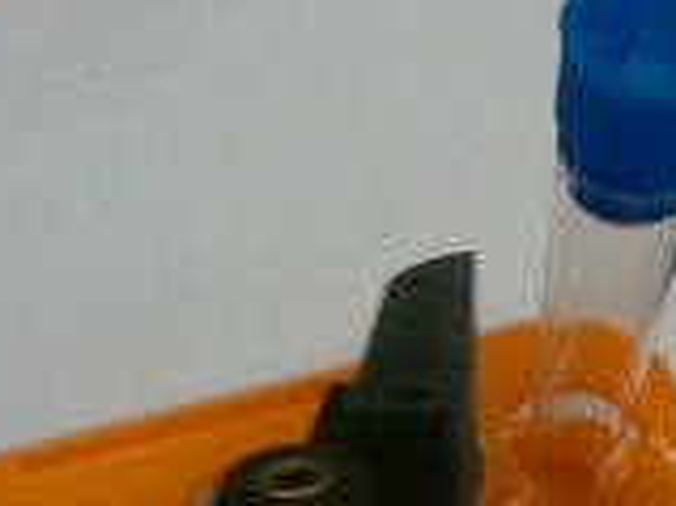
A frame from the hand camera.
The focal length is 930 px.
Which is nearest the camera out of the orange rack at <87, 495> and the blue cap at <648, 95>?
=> The blue cap.
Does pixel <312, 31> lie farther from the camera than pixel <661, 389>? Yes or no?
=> Yes.
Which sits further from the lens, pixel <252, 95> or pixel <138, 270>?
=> Pixel <252, 95>.
